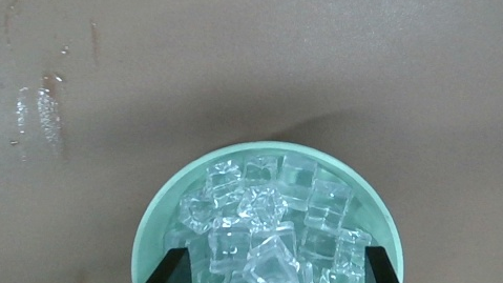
Query: Of the left or right border of the picture, which does the bowl at (x=380, y=218) sit away from?
Result: Left
Query: Sharing only one half of the picture, right or left, which half would mostly show the bowl at (x=380, y=218)?
Result: Right
